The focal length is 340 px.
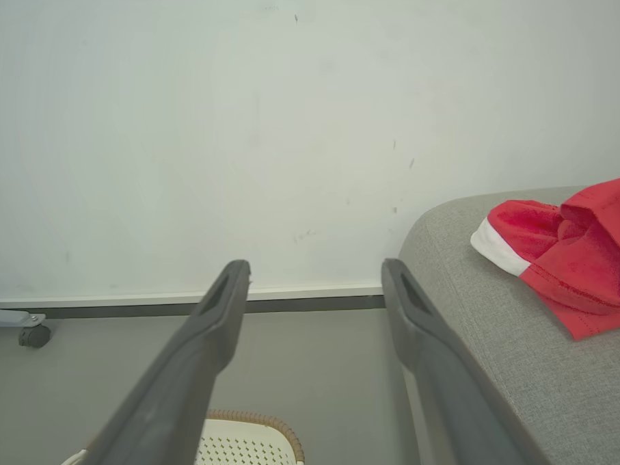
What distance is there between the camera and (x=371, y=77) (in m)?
0.56

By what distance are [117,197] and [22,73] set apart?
26.0 cm

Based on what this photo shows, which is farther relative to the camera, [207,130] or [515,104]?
[207,130]

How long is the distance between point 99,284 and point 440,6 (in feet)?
2.97

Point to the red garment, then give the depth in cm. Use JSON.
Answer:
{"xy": [614, 275], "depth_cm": 22.8}

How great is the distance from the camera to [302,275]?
746 mm

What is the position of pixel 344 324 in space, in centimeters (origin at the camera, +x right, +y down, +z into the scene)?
(7.9, 20.6, 74.1)

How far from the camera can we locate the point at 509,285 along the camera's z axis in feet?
0.98

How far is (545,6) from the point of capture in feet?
1.57

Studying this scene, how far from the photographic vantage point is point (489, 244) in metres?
0.32

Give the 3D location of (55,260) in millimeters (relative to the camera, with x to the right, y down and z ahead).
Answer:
(-608, 68, 816)

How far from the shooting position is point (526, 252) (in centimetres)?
29.3

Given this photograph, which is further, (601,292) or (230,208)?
(230,208)

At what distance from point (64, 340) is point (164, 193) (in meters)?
0.49

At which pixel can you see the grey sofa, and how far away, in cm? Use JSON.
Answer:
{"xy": [573, 399], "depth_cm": 20.2}

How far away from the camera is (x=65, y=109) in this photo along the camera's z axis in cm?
64.5

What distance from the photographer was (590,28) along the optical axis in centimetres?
48.1

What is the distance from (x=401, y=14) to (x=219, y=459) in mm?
712

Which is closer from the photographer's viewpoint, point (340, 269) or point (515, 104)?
point (515, 104)
